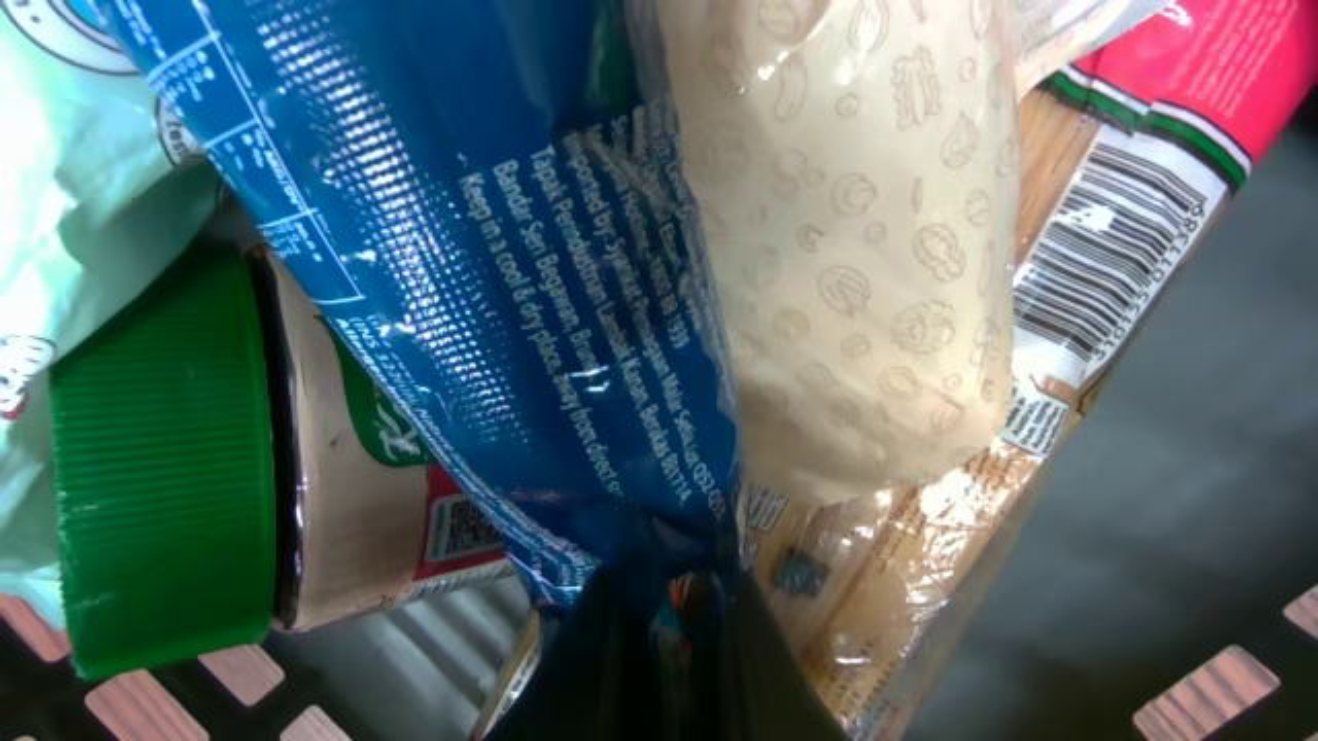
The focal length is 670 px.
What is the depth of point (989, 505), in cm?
12.9
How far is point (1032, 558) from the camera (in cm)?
16.0
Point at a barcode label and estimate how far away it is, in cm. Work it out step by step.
Location: (1141, 196)
Endpoints: (1030, 374), (1173, 145)
Size in the image = sqrt((1173 - 1030)^2 + (374 - 145)^2) = 270 px
Physical size ≈ 4.6 cm
Distance = focal length * physical size / size in the image = 670 * 4.6 / 270 = 11.4 cm
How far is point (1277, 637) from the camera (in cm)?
13.2
